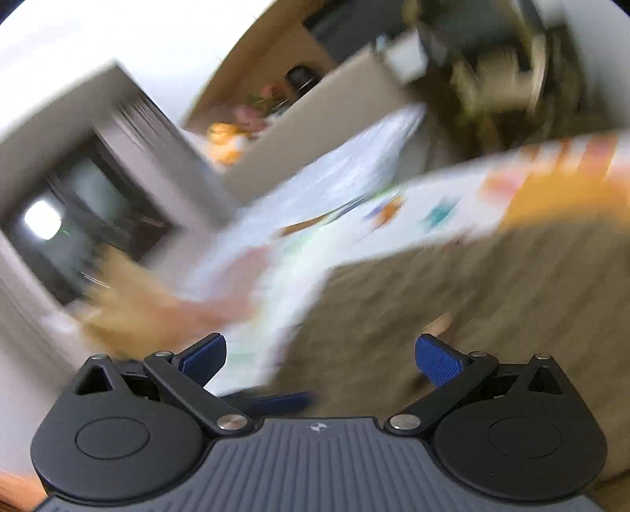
I need to know: is pixel <106, 372> over 5 cm from the camera? -> Yes.
Give me the range from the camera to pixel <495, 353>. Measure in cm. -> About 13.5 cm.
Tell me the distance between pixel <435, 353> and pixel <214, 92>. Measure in cm. -> About 231.9 cm.
Pick the farther one: pixel <423, 109> or pixel <214, 92>. -> Pixel <214, 92>.
Tell me the distance between the camera and pixel <435, 353>. Measure in cm. -> About 11.0 cm.
camera to pixel <105, 370> distance pls
Measure in cm. -> About 7.1 cm.
